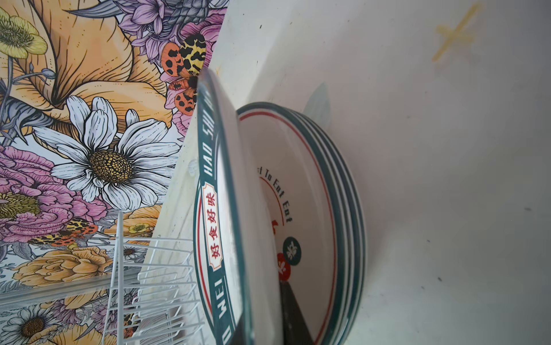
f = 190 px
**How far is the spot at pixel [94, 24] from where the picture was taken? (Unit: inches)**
11.2 inches

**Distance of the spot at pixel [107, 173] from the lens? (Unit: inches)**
18.4 inches

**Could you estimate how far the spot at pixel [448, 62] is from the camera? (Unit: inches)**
3.9 inches

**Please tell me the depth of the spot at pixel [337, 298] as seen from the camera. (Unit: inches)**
3.8 inches

